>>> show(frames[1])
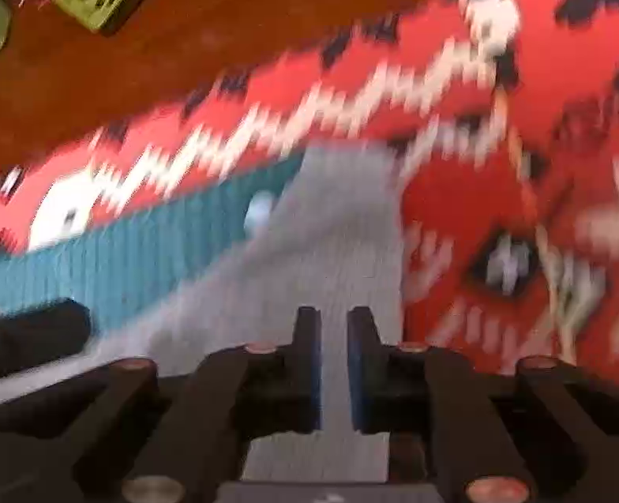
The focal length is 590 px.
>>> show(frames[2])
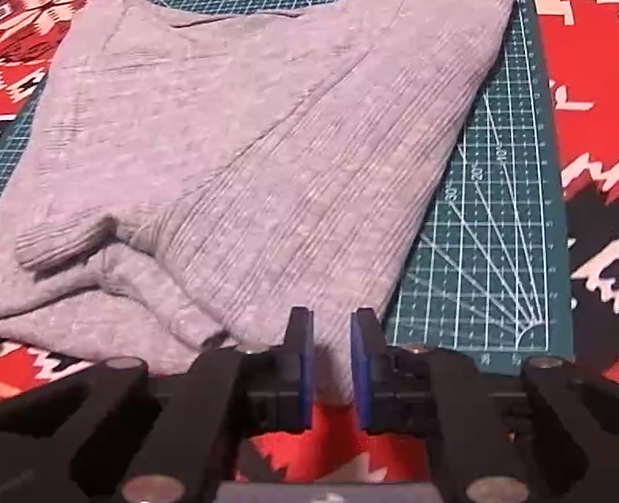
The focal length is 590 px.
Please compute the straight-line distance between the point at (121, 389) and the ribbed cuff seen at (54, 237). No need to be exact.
0.15 m
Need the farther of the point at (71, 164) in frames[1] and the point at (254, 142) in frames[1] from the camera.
the point at (71, 164) in frames[1]
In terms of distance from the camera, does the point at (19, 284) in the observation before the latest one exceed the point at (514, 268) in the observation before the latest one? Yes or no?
yes
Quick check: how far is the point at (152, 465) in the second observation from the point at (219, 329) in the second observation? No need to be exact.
0.13 m
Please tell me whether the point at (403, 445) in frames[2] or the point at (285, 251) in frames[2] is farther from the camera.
the point at (285, 251) in frames[2]
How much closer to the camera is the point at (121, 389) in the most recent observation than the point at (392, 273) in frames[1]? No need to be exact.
0.10 m
